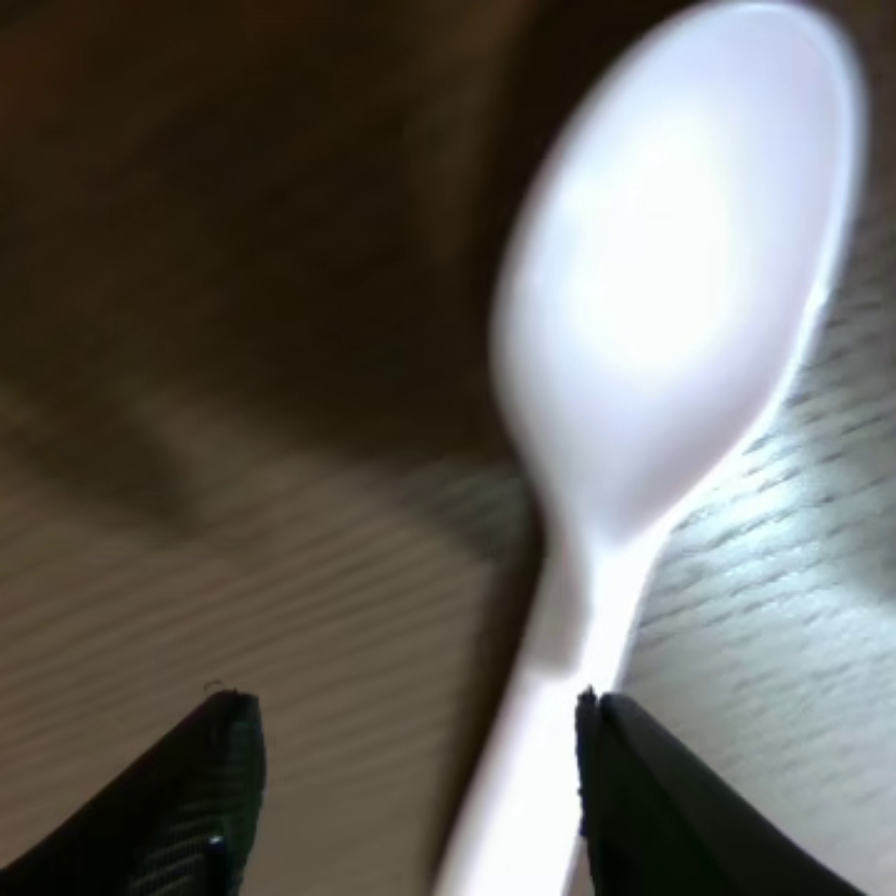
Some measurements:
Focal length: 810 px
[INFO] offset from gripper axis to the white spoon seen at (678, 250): 28 mm to the right, 55 mm up.
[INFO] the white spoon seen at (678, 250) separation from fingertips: 62 mm.
